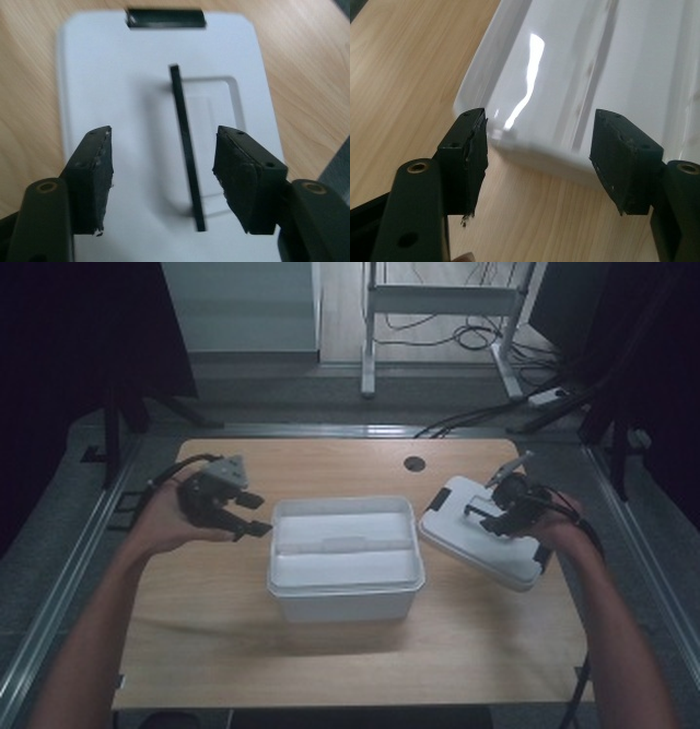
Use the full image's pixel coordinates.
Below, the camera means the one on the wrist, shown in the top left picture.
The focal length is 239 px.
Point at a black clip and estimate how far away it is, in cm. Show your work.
Pixel: (164, 18)
Edges: (127, 18), (204, 18)
Span in pixels = 204 - 127 = 77 px
Actual span ~ 6.8 cm
Distance = focal length * actual span / span in pixels = 239 * 6.8 / 77 = 21.1 cm
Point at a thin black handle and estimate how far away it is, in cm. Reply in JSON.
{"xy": [185, 143], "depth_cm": 15.6}
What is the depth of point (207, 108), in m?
0.197
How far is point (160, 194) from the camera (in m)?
0.175
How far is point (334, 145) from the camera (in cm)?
25.5
